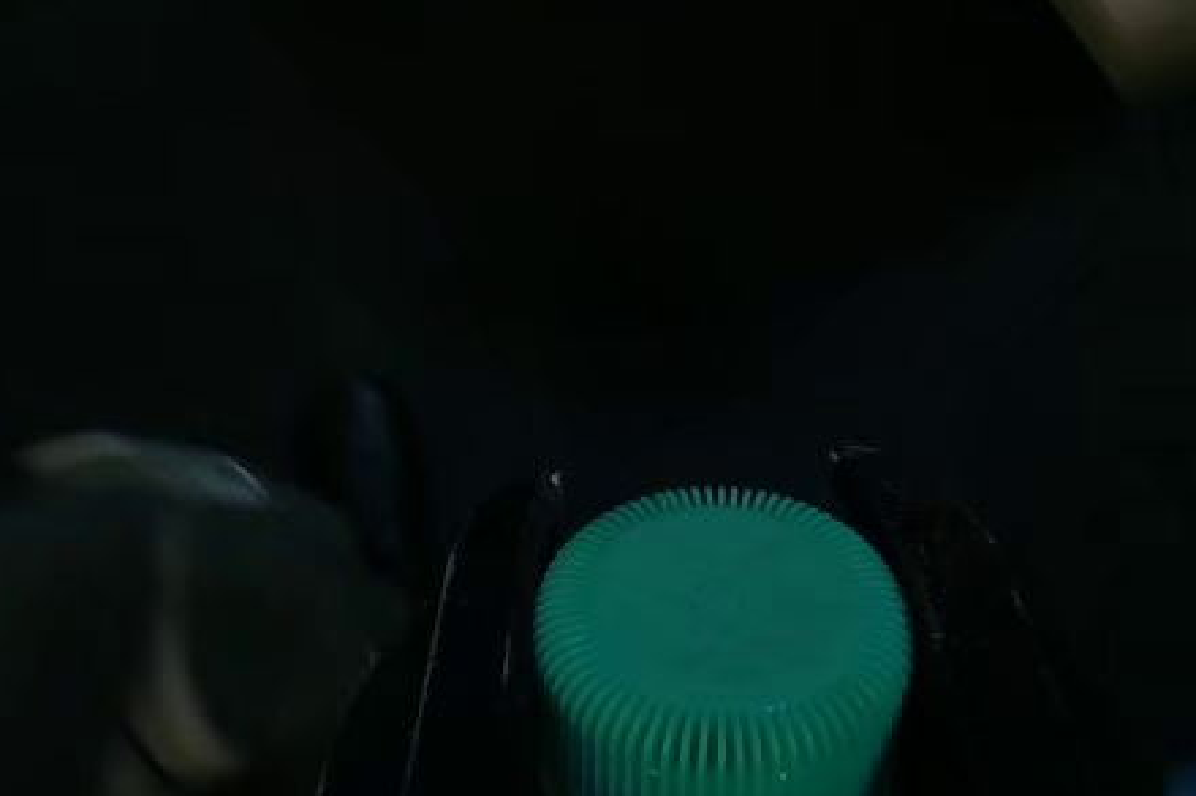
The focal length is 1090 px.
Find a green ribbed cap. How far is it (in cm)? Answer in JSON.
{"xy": [721, 626], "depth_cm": 7.3}
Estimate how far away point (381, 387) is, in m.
0.618
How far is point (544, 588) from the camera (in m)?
0.079
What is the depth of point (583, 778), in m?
0.071
